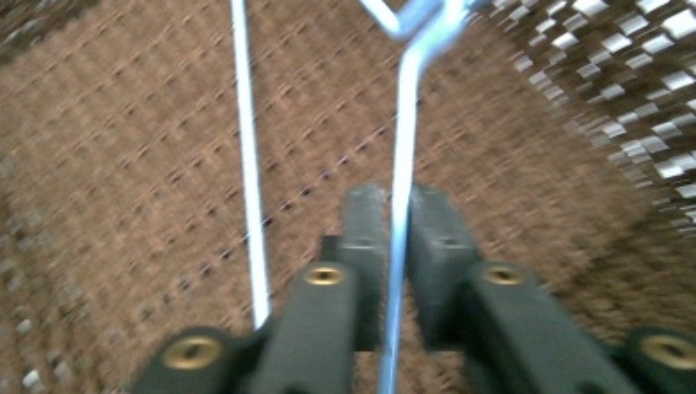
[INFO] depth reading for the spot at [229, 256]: 19 centimetres.
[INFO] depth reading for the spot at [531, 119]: 19 centimetres.
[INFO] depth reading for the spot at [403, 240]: 9 centimetres.
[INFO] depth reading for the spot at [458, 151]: 19 centimetres.
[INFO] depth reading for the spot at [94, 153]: 21 centimetres.
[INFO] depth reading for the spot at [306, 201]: 19 centimetres.
